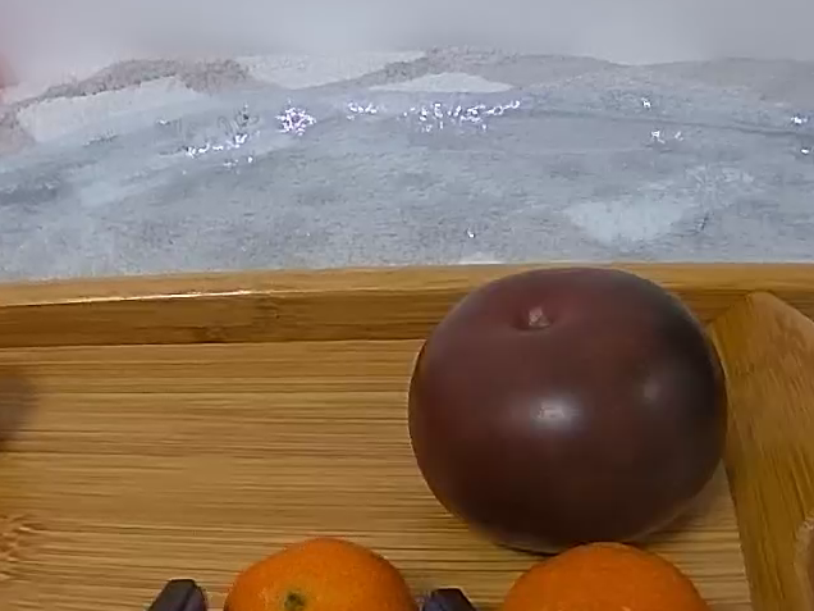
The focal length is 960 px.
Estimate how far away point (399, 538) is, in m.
0.203
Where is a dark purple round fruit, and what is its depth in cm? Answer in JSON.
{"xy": [563, 392], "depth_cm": 17.3}
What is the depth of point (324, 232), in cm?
33.1
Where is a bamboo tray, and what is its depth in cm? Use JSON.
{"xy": [172, 427], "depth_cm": 24.1}
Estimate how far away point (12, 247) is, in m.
0.353
